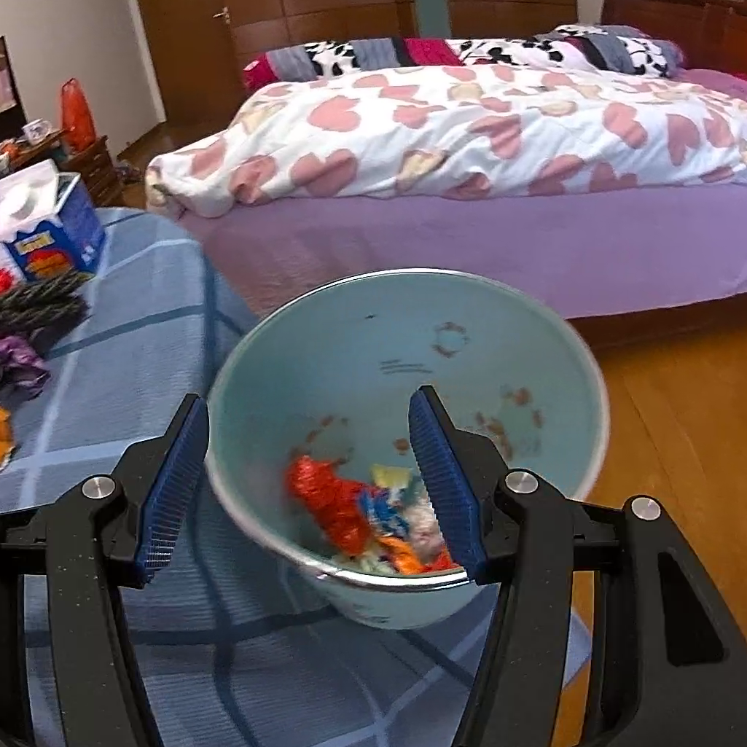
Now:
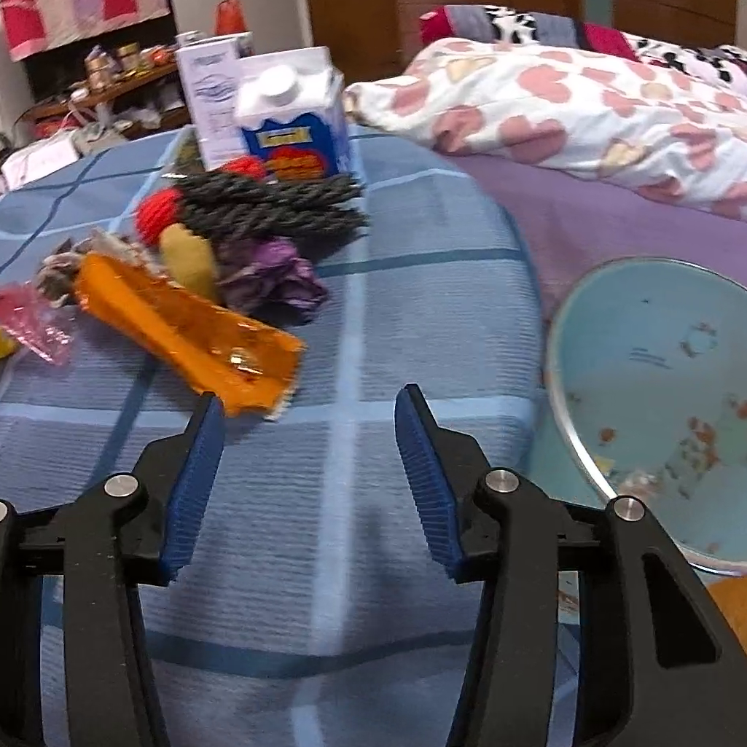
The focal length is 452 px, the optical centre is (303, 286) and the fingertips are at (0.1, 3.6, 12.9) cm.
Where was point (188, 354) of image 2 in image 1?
out of view
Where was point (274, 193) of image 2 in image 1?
out of view
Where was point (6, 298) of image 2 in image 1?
out of view
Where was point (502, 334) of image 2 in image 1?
[160, 384]
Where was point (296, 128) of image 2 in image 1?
[40, 234]
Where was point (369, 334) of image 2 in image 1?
[68, 399]
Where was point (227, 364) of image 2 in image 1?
out of view
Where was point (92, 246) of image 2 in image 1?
out of view
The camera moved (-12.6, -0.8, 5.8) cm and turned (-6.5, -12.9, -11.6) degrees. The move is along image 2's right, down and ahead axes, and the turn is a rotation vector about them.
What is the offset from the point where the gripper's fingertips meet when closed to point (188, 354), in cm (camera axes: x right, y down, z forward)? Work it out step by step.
Same point in image 1: out of view, so can't triangulate
Depth by eye ≈ 19.4 cm
Right of the camera ≈ -5.1 cm
Down from the camera ≈ 3.0 cm
From the fingertips = (right, down, depth) - fingertips = (-5.1, 3.0, 19.4) - (0.1, 3.6, 12.9) = (-5.2, -0.6, 6.5) cm
Between the fingers? no
